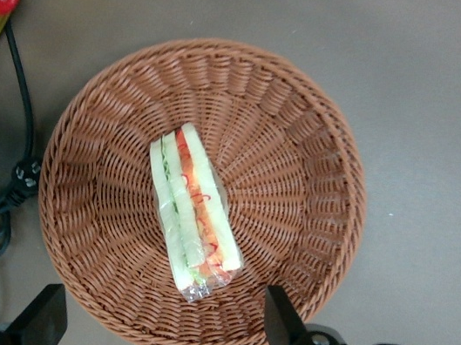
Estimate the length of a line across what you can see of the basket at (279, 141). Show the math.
Real span ≈ 28.9 cm
Opposite edges: (39, 198), (364, 198)
Apparent span = 364 − 39 = 325 px
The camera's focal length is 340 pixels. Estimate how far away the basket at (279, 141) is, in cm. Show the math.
Depth = focal length × real span / apparent span = 340 × 28.9 / 325 = 30.2 cm
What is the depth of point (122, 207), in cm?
34.6
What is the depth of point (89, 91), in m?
0.29
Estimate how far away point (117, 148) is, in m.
0.34
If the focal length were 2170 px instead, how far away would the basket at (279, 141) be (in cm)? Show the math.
Depth = focal length × real span / apparent span = 2170 × 28.9 / 325 = 193.0 cm
